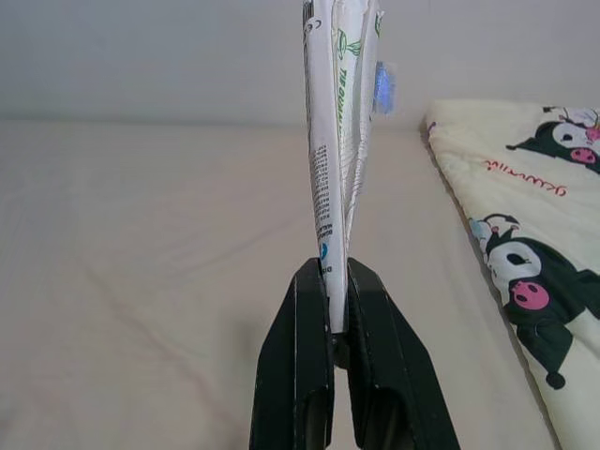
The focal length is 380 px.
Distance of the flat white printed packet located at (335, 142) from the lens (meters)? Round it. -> 0.11 m.
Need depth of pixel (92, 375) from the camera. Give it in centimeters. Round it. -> 43 cm.
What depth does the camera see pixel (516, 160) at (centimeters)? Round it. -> 73 cm.
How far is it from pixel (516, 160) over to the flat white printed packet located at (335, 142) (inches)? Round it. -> 29 in.
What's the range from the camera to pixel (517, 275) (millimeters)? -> 514 mm.
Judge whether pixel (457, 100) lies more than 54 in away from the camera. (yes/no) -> No.
